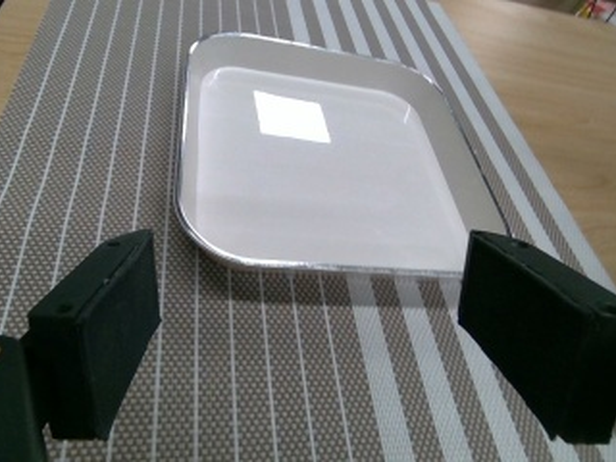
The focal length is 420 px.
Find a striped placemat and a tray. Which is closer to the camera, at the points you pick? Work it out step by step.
Striped placemat: at (305, 368), depth ≈ 15.2 cm
Tray: at (332, 183), depth ≈ 21.0 cm
Depths: 15.2 < 21.0
Closer to the camera: striped placemat
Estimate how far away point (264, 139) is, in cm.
21.7
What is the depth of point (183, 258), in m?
0.167
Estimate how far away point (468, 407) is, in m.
0.158
